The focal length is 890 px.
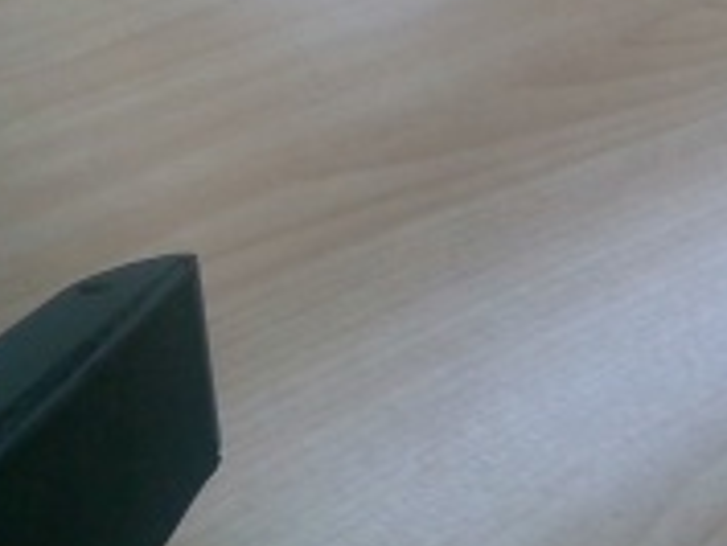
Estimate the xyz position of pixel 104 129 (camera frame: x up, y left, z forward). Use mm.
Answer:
(36, 63, 241)

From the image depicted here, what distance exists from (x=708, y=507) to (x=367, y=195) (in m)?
0.106

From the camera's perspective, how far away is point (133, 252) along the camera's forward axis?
8.74 inches

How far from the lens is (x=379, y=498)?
18.5 centimetres

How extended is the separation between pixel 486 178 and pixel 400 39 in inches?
2.02

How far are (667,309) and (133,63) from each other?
0.502 ft

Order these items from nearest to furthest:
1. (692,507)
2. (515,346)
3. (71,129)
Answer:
(692,507) < (515,346) < (71,129)

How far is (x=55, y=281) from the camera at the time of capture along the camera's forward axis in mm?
222

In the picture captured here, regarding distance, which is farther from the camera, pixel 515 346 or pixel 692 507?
pixel 515 346

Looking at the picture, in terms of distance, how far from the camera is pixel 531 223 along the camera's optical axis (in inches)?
8.21

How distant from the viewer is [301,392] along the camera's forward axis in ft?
0.651

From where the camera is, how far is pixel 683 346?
0.617ft

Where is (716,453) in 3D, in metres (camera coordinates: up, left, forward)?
(-0.038, -0.073, 0.176)

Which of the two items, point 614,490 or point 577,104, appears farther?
point 577,104

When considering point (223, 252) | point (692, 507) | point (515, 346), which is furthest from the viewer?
point (223, 252)

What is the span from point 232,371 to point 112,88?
8.9cm

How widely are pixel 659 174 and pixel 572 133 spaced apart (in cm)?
2.4

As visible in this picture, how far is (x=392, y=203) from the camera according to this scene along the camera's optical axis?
0.218 m

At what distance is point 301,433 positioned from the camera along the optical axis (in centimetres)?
19.4

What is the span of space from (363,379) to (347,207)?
44 millimetres

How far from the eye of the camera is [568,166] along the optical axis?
0.703ft

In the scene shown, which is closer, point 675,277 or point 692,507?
point 692,507

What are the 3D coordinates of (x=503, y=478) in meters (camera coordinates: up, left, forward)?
(-0.042, -0.029, 0.182)
